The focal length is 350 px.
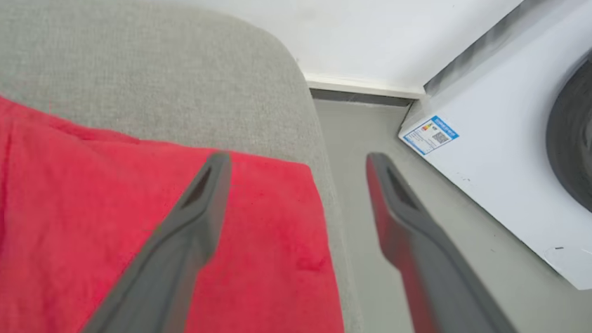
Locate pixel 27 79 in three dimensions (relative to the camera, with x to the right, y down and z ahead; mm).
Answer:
(-180, -58, 220)

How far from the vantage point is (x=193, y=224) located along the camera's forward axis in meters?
0.079

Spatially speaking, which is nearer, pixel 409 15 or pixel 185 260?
pixel 185 260

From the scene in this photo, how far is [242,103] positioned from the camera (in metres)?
0.293

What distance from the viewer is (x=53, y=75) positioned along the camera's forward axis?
9.00 inches

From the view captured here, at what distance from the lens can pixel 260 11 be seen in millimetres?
505

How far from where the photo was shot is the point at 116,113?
0.236 meters

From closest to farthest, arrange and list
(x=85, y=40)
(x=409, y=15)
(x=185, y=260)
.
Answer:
1. (x=185, y=260)
2. (x=85, y=40)
3. (x=409, y=15)

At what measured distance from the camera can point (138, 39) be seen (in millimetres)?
279

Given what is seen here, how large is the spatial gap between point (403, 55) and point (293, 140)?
0.449 meters

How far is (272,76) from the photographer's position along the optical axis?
0.331m

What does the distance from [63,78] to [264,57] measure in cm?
17.7

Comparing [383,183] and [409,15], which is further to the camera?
[409,15]

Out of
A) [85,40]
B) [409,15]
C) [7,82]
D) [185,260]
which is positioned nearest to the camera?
[185,260]

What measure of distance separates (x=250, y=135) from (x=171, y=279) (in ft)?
0.715

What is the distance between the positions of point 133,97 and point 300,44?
15.36 inches

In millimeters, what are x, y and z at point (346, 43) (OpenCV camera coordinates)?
(89, -219, 596)

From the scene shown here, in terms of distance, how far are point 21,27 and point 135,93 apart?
0.314 ft

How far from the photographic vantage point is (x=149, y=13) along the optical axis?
30.2cm

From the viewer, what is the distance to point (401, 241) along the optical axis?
0.263ft

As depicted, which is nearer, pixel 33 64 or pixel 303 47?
pixel 33 64

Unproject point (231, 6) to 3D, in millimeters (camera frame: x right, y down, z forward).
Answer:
(-96, -237, 490)

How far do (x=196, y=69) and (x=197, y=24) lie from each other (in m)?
0.065
